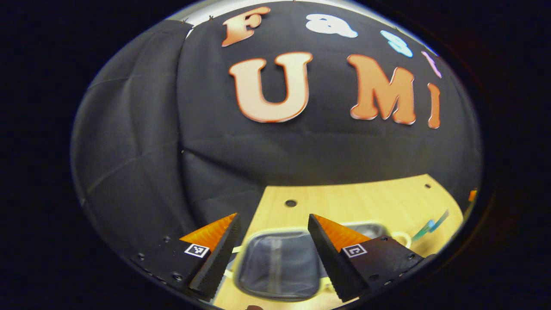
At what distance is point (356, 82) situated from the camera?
39.9 cm

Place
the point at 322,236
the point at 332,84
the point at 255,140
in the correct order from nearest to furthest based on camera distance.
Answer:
the point at 322,236, the point at 332,84, the point at 255,140

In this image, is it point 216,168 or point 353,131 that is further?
point 216,168

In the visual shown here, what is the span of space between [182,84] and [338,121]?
31.95 inches

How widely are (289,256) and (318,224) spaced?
326 mm

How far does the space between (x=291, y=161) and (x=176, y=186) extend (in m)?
0.647

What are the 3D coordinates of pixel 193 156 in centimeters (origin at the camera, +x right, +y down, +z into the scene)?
(-43.6, -0.5, 64.7)

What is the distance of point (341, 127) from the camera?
51.0cm

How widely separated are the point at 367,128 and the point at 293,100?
1.138 feet

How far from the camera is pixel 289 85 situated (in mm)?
463

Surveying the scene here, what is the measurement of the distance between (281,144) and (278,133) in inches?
2.24

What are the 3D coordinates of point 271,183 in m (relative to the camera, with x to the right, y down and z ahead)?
(-0.016, 0.160, 0.725)

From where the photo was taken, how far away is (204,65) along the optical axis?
463 mm

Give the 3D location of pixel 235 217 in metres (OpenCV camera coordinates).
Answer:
(-0.044, 0.075, 0.134)

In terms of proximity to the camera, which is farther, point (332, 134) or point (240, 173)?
point (240, 173)

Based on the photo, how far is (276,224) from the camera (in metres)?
0.498

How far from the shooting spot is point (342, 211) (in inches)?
20.30

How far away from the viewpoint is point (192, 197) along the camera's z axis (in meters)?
0.669

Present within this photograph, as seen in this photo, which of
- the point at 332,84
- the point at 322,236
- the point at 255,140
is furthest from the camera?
the point at 255,140

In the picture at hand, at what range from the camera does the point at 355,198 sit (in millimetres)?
579

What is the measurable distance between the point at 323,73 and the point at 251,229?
0.749 meters

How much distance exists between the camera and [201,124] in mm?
598
